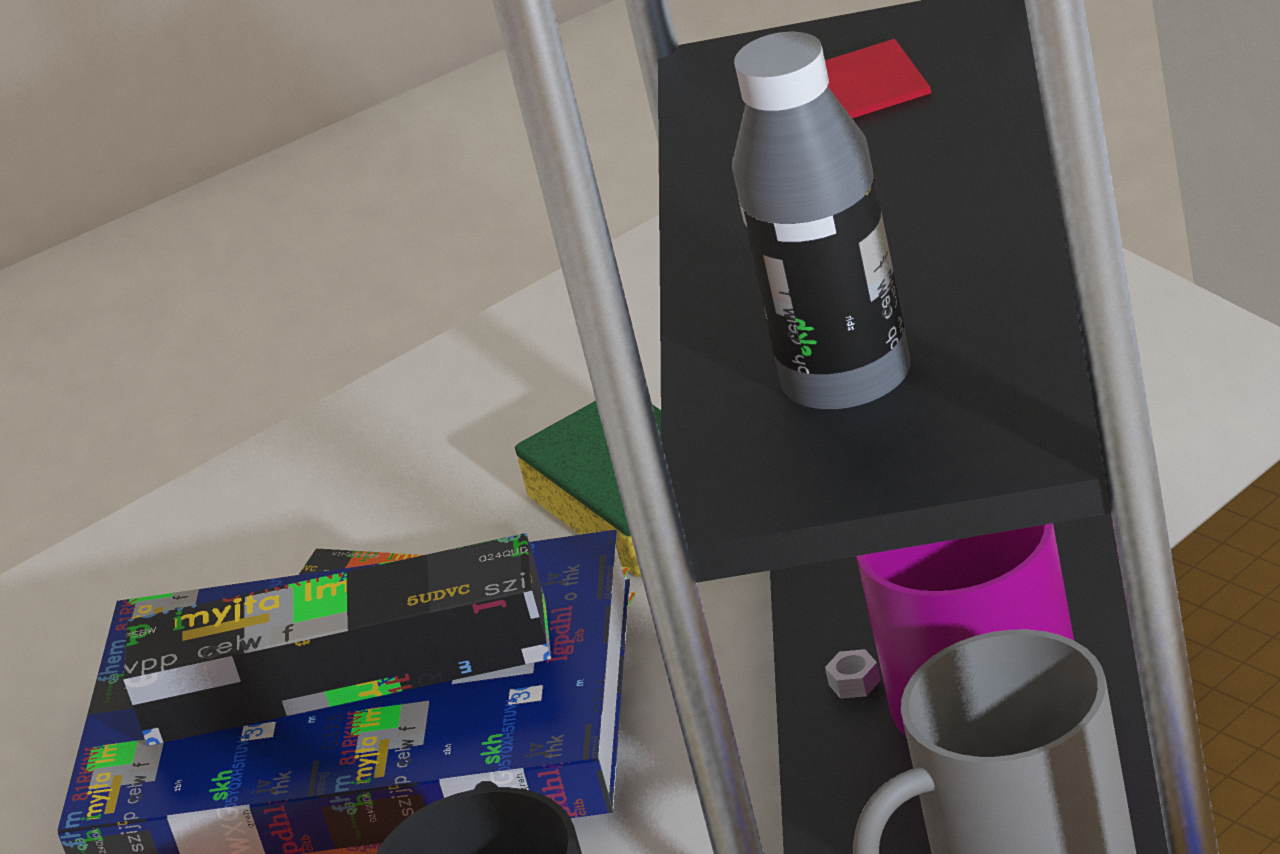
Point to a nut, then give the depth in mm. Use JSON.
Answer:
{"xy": [852, 673], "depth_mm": 1588}

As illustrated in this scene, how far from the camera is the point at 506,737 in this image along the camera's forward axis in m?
1.555

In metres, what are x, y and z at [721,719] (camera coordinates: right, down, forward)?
(0.028, 0.102, 1.297)

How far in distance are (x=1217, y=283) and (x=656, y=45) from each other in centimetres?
74.9

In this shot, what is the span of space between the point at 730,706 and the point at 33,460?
1968 mm

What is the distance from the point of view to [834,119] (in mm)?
1263

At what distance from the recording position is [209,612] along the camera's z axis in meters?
1.606

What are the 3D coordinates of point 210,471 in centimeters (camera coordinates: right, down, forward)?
(-21.3, 2.2, 185.1)

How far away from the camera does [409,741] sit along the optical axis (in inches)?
61.68

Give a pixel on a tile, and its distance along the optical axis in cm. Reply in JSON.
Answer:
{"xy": [874, 78], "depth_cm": 149.2}

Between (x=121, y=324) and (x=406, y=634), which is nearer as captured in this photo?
(x=406, y=634)

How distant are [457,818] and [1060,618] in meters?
0.262

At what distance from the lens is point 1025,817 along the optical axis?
4.558 feet

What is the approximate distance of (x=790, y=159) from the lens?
4.133ft

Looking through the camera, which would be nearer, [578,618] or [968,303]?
[968,303]

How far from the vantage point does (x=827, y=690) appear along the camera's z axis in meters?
1.583

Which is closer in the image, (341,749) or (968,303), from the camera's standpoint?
(968,303)

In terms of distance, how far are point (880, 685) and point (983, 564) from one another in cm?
6.8

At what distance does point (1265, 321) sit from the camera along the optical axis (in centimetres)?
176.8
